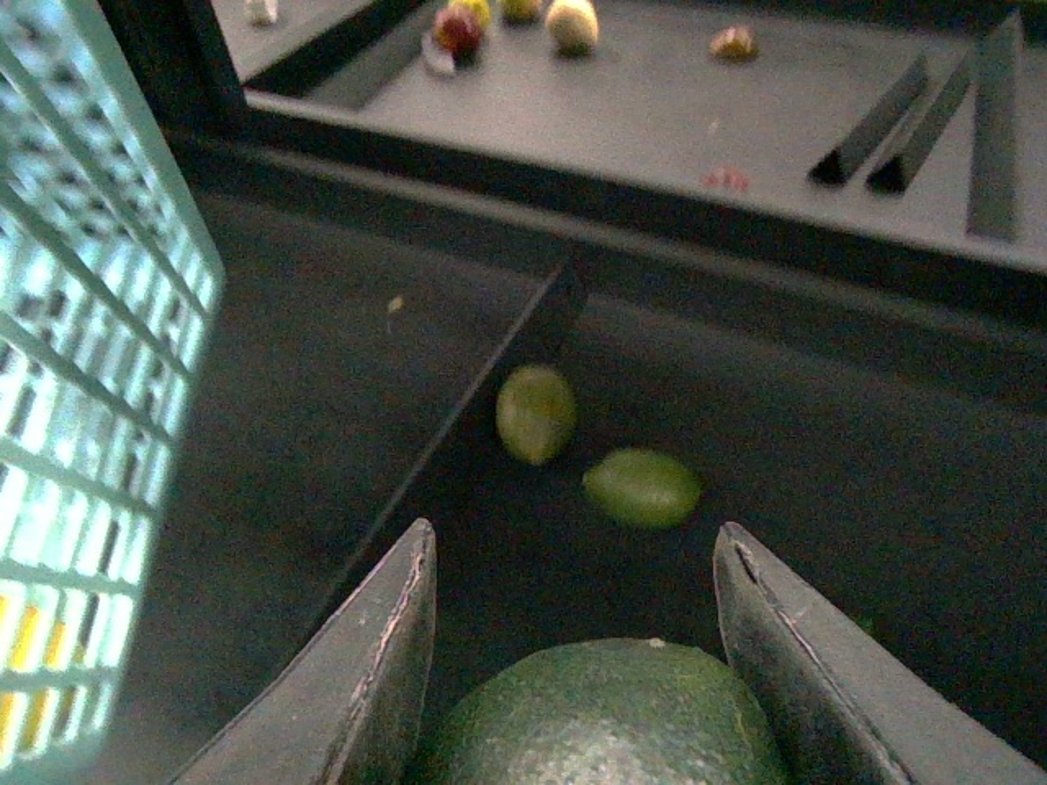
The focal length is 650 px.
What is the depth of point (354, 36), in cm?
110.5
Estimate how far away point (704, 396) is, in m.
0.59
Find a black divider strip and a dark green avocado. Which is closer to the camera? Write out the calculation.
Black divider strip: pixel (539, 327), depth ~ 61.7 cm
Dark green avocado: pixel (607, 722), depth ~ 7.0 cm
Depths: 7.0 < 61.7
Answer: dark green avocado
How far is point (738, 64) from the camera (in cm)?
104.8
